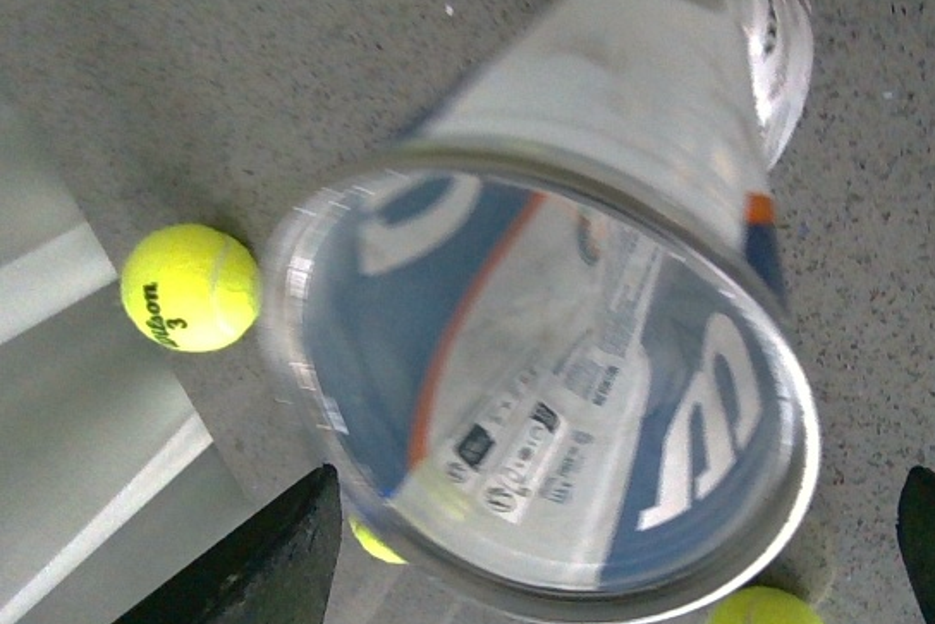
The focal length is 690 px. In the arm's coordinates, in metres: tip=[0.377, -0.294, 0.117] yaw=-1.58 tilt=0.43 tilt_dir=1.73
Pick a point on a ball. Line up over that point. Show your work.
Ball: pixel (189, 281)
Spot straight below the gripper: (794, 142)
Gap right in the image ≈ -0.271 m
Gap up in the image ≈ -0.096 m
Image right, in the arm's axes = (cos(yaw), sin(yaw)) = (cos(-1.58), sin(-1.58)) = (-0.009, -1.000)
Image up, in the arm's axes = (-sin(yaw), cos(yaw)) = (1.000, -0.009)
Move = gap right × image right + gap up × image up = -0.271 × (-0.009, -1.000) + (-0.096) × (1.000, -0.009) = (-0.094, 0.272) m
Target = tip + move = (0.377, -0.294) + (-0.094, 0.272) = (0.283, -0.022) m
Distance to move = √((-0.094)² + 0.272²) = 0.288 m
Lined up before the move (within 0.02 m)? 0.288 ≥ 0.02, so no
